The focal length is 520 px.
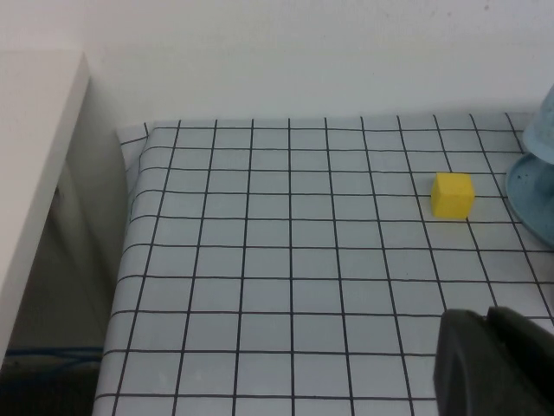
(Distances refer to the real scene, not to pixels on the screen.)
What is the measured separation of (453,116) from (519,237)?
234 mm

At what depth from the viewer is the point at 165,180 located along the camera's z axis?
664 millimetres

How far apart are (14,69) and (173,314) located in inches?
14.97

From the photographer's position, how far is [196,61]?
69.5cm

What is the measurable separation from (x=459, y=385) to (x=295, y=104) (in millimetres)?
673

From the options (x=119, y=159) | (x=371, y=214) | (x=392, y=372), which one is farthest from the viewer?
(x=119, y=159)

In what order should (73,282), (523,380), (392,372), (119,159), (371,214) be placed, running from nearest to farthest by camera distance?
(523,380), (392,372), (371,214), (119,159), (73,282)

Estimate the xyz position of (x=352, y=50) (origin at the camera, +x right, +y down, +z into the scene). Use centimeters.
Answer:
(9.6, -21.1, 68.8)

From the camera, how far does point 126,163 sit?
2.488ft

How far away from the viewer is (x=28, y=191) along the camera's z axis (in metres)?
0.50

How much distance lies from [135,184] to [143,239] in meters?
0.14

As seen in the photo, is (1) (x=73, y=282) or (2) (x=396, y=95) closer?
(2) (x=396, y=95)

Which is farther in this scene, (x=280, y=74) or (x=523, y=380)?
(x=280, y=74)

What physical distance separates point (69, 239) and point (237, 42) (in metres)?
0.40

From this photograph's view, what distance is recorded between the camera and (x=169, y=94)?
0.73 metres

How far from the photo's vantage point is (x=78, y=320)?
109.3 centimetres

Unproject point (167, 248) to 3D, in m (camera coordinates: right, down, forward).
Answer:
(-0.124, 0.039, 0.584)

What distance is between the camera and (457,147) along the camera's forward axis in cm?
71.2

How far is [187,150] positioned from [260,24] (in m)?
0.19

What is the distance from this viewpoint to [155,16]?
0.65 metres

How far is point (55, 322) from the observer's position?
1.10 metres

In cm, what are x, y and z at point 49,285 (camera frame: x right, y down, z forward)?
(-43.3, 13.7, 100.3)

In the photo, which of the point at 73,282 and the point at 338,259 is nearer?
the point at 338,259
